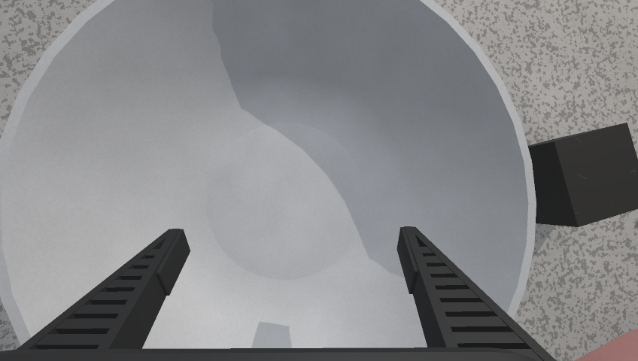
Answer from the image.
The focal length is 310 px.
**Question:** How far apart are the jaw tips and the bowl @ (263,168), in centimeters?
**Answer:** Around 5 cm, I'd say.

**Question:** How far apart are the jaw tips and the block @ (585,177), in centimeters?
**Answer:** Around 12 cm, I'd say.

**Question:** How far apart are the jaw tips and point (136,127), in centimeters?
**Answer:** Around 7 cm, I'd say.

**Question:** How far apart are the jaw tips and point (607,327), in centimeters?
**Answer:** Around 17 cm, I'd say.

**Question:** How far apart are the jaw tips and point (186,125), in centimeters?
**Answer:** Around 7 cm, I'd say.

